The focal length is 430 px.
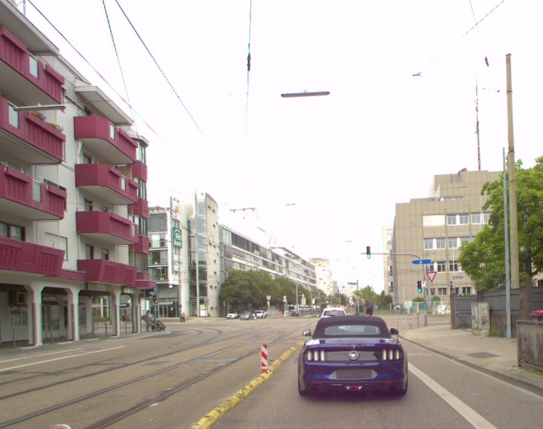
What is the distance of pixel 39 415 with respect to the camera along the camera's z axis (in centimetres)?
676

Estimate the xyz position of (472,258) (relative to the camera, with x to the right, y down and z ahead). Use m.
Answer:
(12.07, 2.48, 24.44)

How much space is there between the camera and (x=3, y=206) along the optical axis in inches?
834

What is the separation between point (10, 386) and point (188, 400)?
5.03 metres

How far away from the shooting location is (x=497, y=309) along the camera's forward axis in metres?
15.8

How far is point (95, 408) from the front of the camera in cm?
695

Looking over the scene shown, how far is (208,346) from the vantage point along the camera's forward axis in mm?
18927

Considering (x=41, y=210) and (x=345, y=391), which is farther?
(x=41, y=210)

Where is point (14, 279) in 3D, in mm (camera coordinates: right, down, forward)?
(-11617, 3228, 22233)

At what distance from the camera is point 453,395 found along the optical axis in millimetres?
6624

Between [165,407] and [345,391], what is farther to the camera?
[165,407]

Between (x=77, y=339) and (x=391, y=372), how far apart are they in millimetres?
24306

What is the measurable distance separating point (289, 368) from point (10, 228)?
18040mm

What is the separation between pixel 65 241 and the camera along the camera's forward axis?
26.6m

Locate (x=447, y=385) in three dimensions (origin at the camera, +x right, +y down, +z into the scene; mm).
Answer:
(3368, 3190, 7443)

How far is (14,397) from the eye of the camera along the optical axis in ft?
28.1

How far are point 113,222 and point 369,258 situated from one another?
52.6 feet

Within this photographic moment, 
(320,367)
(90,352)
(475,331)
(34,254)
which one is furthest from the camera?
(34,254)

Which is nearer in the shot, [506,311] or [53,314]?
[506,311]

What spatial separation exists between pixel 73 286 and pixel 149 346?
870 cm

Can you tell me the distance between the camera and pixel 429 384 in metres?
7.71

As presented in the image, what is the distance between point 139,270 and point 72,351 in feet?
47.4

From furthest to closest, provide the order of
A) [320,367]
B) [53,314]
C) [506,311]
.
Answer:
[53,314]
[506,311]
[320,367]
